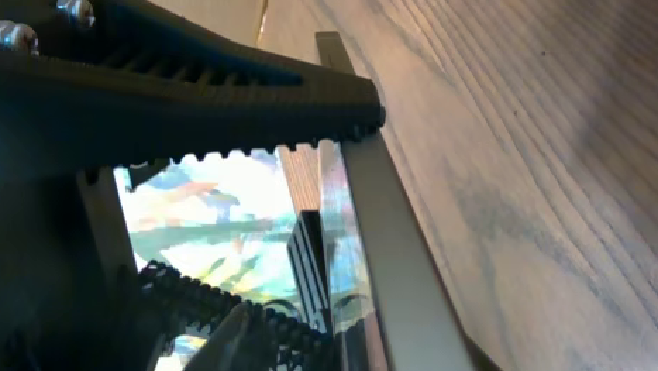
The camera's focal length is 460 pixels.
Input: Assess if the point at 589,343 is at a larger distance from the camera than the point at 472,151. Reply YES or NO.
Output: NO
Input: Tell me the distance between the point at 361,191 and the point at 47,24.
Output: Roughly 6.4 centimeters
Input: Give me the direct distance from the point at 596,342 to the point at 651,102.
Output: Roughly 9.2 centimeters
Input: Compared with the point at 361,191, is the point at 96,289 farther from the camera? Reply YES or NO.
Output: YES
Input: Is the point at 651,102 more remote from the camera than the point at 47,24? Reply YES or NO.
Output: YES
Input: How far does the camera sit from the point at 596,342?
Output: Roughly 18.1 centimeters
